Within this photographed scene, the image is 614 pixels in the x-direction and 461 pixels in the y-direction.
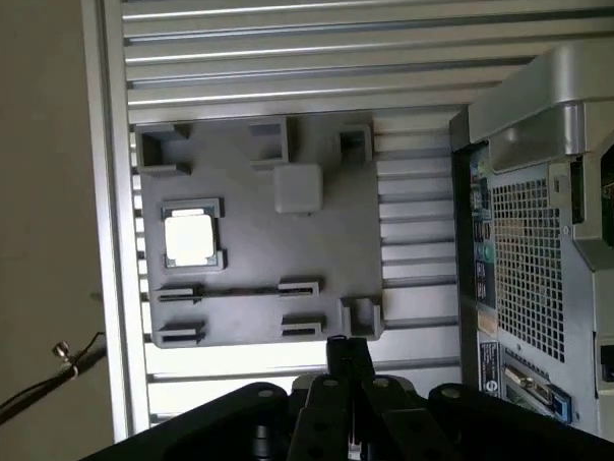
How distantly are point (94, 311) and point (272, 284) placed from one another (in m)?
1.077

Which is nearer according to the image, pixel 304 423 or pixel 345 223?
pixel 304 423

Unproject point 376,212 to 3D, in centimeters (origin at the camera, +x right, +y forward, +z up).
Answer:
(6.3, 36.5, 1.6)

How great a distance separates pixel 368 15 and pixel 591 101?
22.6cm

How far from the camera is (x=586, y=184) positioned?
8.61 inches

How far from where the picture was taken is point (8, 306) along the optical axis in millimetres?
1227

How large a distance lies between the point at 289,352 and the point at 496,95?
270mm

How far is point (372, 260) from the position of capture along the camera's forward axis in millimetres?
364

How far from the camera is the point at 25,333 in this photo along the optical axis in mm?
1225

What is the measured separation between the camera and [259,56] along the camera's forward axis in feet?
1.202

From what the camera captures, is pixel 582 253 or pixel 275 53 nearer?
pixel 582 253

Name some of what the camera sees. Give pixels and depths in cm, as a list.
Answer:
- grey tray (267, 255): 36.3 cm
- cpu (189, 238): 34.8 cm

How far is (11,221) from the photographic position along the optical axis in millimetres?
1229

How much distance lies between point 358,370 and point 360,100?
0.295 meters

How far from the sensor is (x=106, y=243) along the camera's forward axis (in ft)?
1.213

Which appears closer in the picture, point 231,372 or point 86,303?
point 231,372

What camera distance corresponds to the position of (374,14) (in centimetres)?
36.7

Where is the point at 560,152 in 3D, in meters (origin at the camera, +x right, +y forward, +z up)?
(0.139, 0.218, 0.043)
